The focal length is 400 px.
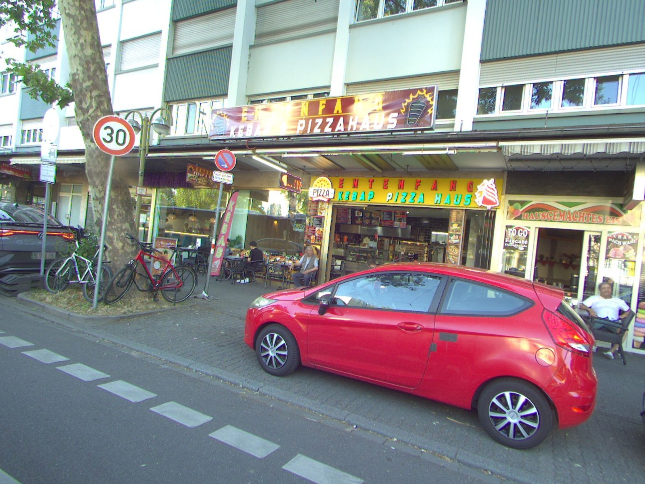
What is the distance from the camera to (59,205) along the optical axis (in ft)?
59.5

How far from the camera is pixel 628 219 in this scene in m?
7.77

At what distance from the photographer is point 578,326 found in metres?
3.44

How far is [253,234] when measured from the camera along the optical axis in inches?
523

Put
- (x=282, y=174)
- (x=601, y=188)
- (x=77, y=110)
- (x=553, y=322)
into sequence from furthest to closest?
(x=282, y=174)
(x=601, y=188)
(x=77, y=110)
(x=553, y=322)

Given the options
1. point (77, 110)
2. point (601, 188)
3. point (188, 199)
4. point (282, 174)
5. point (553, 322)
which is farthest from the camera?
point (188, 199)

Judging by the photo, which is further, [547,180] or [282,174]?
[282,174]

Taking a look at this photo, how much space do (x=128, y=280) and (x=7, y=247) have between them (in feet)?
9.73

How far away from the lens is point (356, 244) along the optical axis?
1692cm

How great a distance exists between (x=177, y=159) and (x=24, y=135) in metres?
14.0

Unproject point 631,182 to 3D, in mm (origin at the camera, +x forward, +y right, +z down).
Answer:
(7092, 5458, -1007)

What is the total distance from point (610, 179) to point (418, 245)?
26.0 feet

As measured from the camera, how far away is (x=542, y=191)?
8498 mm

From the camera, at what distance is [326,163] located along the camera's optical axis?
34.4 ft

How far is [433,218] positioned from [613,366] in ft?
31.3

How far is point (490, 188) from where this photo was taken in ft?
29.2

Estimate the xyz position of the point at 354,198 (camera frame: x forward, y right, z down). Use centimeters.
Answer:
(1060, 84, -111)

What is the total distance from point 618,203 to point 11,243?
11.8m

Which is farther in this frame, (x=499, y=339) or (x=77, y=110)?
(x=77, y=110)

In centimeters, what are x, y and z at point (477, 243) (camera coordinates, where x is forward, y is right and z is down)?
(1260, 490, 5)

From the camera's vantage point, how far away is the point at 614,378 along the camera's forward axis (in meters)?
5.78

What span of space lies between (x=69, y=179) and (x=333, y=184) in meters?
13.5

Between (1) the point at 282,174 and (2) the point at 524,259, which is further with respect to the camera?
(1) the point at 282,174
